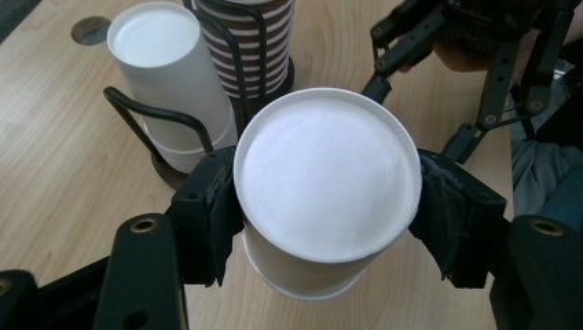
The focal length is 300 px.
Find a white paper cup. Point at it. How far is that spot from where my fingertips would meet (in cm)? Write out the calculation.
Where the fingertips would meet: at (318, 170), depth ≈ 11.2 cm
White paper cup: at (326, 169), depth ≈ 9.1 cm
Forward = object depth − fingertip depth = 9.1 − 11.2 = -2.1 cm
Right of the fingertips ≈ 0.1 cm
Down from the fingertips ≈ -0.1 cm
Distance = √(forward² + right² + down²) = √((-2.1)² + 0.1² + (-0.1)²) = 2.1 cm
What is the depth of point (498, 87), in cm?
17.0
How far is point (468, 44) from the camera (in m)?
0.203
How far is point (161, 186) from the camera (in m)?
0.290
